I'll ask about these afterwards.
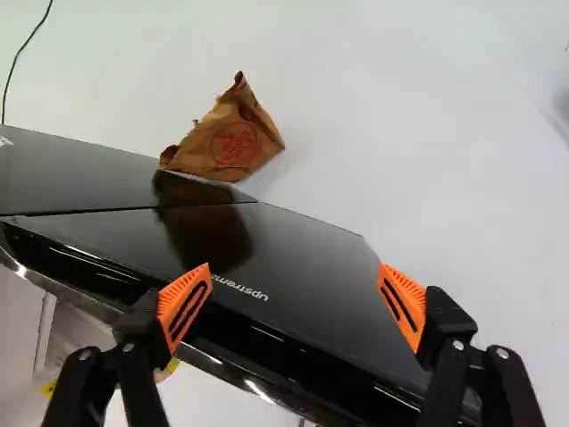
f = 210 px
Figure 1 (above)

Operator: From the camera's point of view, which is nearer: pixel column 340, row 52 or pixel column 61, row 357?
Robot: Pixel column 61, row 357.
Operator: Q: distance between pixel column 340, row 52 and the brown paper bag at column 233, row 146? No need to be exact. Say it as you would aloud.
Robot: Fifty-nine centimetres.
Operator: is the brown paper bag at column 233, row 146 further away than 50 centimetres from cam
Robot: Yes.
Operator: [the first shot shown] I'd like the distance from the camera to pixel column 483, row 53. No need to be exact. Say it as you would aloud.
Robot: Seventy-seven centimetres.
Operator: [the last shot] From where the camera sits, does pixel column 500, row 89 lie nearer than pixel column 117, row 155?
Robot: No.
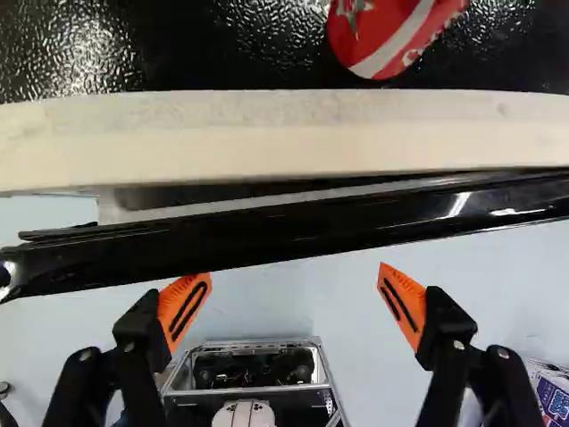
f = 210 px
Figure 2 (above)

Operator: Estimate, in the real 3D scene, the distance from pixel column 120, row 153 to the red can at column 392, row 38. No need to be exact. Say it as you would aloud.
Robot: Fifteen centimetres.
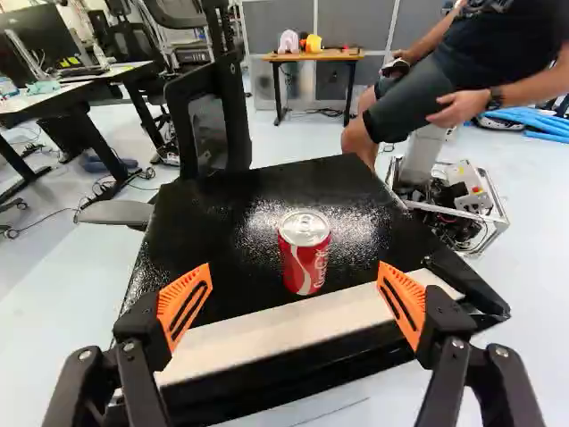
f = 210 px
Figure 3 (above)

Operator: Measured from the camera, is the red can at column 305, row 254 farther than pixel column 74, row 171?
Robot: No.
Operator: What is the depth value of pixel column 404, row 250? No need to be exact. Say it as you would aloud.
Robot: Thirty-one centimetres.
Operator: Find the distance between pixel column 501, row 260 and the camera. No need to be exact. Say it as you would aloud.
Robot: One hundred seventeen centimetres.
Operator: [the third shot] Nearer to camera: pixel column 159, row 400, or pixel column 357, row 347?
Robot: Pixel column 159, row 400.
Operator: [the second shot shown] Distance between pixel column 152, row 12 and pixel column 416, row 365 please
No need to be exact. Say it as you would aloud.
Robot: One hundred forty-four centimetres.
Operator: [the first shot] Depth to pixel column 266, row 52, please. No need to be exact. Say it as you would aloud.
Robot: Ninety-five centimetres.
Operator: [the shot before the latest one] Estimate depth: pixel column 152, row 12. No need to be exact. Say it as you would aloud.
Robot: Twelve centimetres.
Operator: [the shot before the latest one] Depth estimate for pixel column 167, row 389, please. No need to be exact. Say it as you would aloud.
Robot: Sixty-three centimetres.
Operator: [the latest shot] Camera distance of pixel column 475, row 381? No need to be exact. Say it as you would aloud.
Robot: Ten centimetres.
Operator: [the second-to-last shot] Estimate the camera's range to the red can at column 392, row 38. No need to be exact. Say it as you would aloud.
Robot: Nine centimetres.
